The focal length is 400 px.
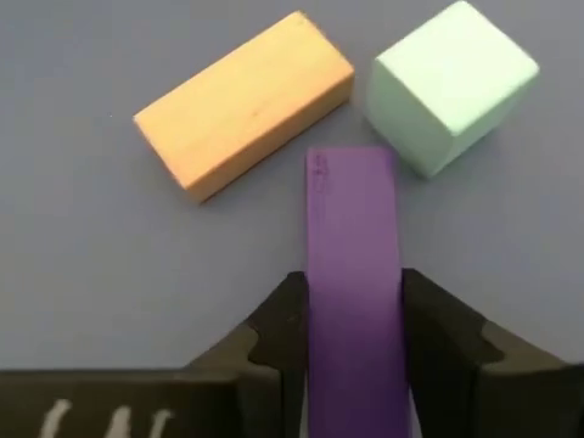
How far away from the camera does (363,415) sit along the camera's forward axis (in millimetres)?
92

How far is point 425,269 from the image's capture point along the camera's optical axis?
0.111 m

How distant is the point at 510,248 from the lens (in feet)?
0.361

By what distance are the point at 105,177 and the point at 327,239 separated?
0.074m

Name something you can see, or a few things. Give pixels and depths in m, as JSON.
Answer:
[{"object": "light teal cube", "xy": [453, 85], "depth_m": 0.094}, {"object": "purple bar", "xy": [353, 231], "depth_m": 0.104}, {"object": "orange block", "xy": [246, 104], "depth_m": 0.109}]

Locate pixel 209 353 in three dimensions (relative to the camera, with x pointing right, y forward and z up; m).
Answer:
(-0.013, 0.065, -0.022)

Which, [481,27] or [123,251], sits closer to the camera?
[481,27]

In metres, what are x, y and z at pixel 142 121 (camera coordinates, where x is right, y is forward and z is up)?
(-0.040, 0.108, 0.026)

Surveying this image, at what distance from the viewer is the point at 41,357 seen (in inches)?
4.42

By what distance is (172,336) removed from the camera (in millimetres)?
111

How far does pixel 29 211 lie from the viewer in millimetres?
125

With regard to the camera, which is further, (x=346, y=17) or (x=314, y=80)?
(x=346, y=17)

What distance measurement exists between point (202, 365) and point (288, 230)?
0.062m

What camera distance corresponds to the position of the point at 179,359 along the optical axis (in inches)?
4.30

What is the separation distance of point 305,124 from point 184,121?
1.38 inches

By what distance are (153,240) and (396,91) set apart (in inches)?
3.17

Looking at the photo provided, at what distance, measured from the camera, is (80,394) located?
3.6 cm
